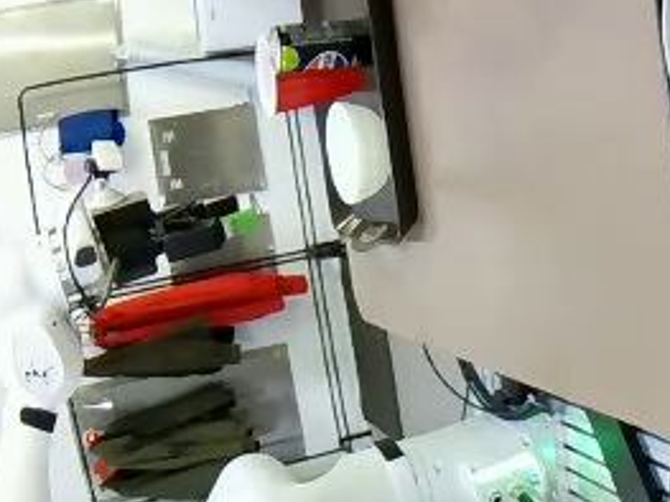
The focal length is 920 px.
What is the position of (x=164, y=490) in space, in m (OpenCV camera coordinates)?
(-0.908, 1.204, 4.621)

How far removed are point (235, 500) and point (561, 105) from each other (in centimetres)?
63.3

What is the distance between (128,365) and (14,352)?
373.4 cm

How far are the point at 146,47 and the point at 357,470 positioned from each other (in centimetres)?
357.1

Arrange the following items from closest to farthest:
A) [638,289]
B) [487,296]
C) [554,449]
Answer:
1. [638,289]
2. [487,296]
3. [554,449]

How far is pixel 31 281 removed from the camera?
928 millimetres

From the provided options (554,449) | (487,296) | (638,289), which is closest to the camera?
(638,289)

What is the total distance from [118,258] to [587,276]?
1.654ft

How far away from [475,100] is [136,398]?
13.396 ft

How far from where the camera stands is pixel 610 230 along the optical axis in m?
0.612

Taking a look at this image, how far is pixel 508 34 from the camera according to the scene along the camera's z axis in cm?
71.4

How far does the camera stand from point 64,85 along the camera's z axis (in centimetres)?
424.1

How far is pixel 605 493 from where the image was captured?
3.198 ft

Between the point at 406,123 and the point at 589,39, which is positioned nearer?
the point at 589,39

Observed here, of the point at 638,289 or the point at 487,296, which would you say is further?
the point at 487,296

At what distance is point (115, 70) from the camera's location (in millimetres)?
4293

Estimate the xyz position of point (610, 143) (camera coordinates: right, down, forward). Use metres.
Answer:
(0.181, -0.073, 0.594)

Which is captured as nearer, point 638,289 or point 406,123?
point 638,289

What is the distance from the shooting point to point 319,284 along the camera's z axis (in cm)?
483.3

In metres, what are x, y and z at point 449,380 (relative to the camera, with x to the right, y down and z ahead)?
(0.153, 0.175, 1.234)

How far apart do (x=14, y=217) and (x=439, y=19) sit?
377.0 centimetres

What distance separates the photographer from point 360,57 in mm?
993

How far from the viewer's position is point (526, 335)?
0.777 m
